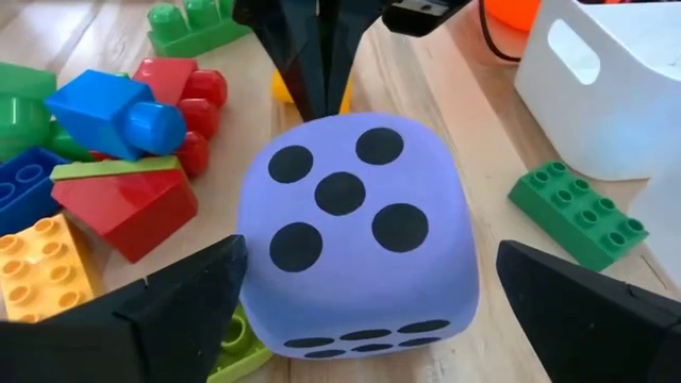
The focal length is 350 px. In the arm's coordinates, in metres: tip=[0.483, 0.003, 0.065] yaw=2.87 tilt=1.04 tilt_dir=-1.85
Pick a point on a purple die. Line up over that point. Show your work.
Purple die: at (351, 230)
Going straight down, the gripper lands at: (374, 251)
Gap right in the picture ≈ -0.007 m
Gap up in the picture ≈ 0.004 m
Picture right, in the arm's axes = (cos(yaw), sin(yaw)) = (cos(2.87), sin(2.87)) = (-0.963, 0.268)
Picture up, in the arm's axes = (-sin(yaw), cos(yaw)) = (-0.268, -0.963)
Move = gap right × picture right + gap up × picture up = -0.007 × (-0.963, 0.268) + 0.004 × (-0.268, -0.963) = (0.006, -0.006) m
Goal = tip + move = (0.483, 0.003) + (0.006, -0.006) = (0.489, -0.003) m
Distance to move = √(0.006² + (-0.006)²) = 0.008 m
Lined up before moving (within 0.02 m)? 0.008 < 0.02, so yes
